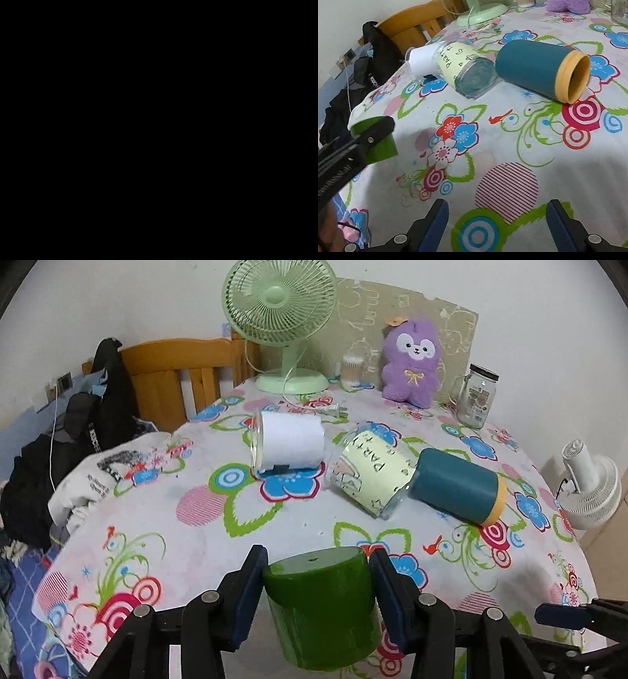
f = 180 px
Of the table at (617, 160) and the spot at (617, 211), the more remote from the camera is the table at (617, 160).
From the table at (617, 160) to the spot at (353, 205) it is 0.360 m.
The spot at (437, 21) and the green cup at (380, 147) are 0.739 m apart.
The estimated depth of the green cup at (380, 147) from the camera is 0.169 m.
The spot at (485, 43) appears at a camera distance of 0.365 m.
